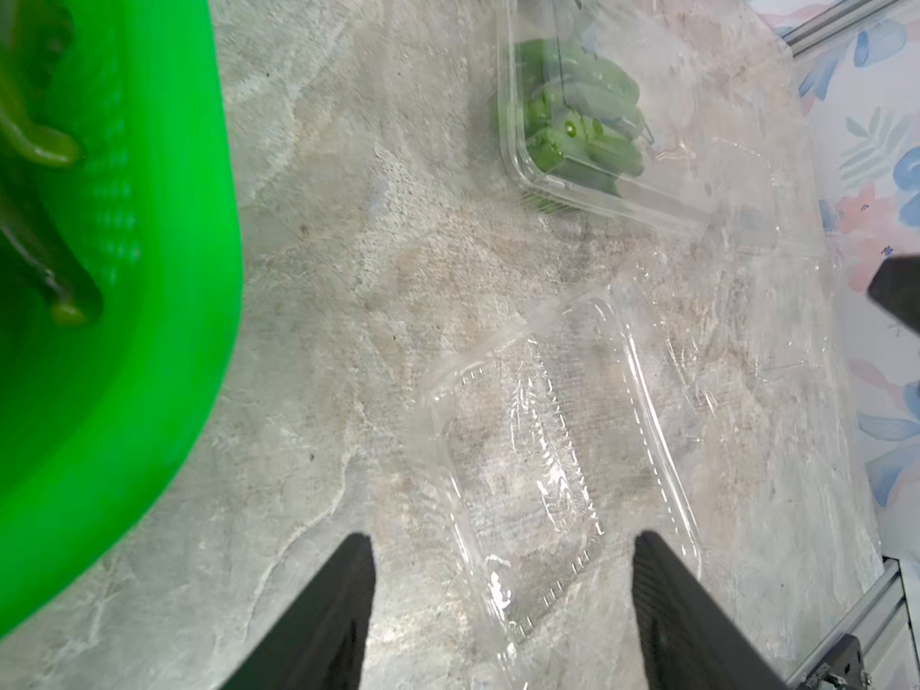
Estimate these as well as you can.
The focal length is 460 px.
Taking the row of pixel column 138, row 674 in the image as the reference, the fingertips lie above it.
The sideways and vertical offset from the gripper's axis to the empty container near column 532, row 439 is 16 mm to the right and 102 mm down.
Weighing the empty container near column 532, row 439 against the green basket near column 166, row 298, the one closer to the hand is the green basket.
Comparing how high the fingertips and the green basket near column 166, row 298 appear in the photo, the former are lower.
